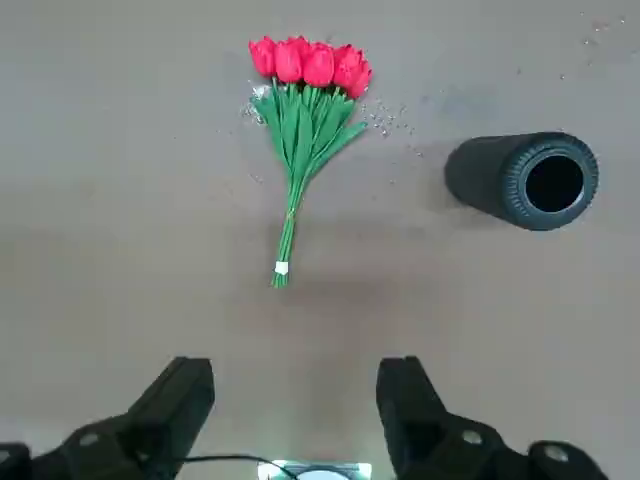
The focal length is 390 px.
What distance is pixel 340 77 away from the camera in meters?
0.492

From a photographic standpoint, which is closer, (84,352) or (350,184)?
(350,184)

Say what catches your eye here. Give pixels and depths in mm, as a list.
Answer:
- black vase (520, 183): 356 mm
- blooms (349, 70): 487 mm
- red tulip (301, 121): 514 mm

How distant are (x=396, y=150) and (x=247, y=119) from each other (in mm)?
212

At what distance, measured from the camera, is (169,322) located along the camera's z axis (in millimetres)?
610

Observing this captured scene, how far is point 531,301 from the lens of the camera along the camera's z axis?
23.29 inches

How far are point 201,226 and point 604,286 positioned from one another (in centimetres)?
61.5

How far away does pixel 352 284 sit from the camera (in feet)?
1.934

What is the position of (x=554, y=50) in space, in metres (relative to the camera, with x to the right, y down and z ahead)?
(0.307, -0.257, 0.508)

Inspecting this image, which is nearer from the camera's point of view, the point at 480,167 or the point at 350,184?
the point at 480,167

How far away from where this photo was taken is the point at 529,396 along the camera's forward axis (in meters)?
0.631

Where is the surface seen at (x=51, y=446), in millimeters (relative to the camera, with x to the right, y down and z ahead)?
(-475, 354, 671)

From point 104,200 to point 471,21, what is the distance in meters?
0.567

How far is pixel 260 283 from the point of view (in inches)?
23.29

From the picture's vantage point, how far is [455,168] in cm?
50.9

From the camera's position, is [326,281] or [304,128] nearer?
[304,128]

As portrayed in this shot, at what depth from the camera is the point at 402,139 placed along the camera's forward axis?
0.538 m

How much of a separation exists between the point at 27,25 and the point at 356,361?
664 mm
